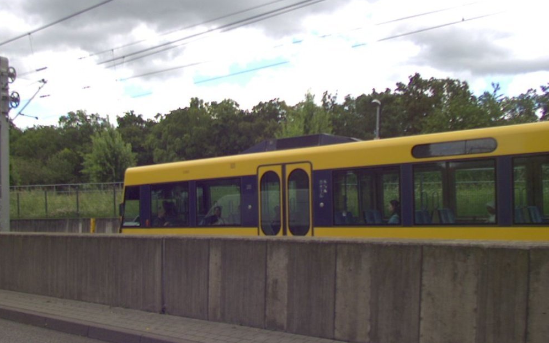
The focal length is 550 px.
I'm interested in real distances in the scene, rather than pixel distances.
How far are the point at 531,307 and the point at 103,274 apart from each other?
5.73 meters

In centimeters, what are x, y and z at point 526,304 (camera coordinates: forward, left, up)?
(487, -210, -110)

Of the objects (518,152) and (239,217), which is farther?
(239,217)

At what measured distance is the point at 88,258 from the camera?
8.28m

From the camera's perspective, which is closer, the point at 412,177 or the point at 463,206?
the point at 463,206

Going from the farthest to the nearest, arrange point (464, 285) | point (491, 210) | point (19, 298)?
point (491, 210), point (19, 298), point (464, 285)

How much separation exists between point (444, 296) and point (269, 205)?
10358mm

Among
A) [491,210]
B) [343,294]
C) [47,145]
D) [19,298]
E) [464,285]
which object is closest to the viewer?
[464,285]

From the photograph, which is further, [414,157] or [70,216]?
[70,216]

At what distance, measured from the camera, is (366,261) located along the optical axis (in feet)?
18.7

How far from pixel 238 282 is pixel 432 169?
7.83 metres

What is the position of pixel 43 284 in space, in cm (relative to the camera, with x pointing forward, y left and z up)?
(890, 394, -187)

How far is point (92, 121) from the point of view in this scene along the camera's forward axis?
71204 mm

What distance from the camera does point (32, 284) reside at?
360 inches

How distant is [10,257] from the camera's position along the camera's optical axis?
31.3ft

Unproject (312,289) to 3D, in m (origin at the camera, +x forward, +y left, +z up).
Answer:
(6.00, -0.40, -1.24)

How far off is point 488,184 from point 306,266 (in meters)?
7.66

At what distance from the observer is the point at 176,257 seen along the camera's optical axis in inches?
284

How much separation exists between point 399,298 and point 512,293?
3.22 feet

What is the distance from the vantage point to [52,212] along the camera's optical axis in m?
25.3

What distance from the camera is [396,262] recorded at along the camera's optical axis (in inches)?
217

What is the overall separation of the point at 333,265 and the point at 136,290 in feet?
10.4

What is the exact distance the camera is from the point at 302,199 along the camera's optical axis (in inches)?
488
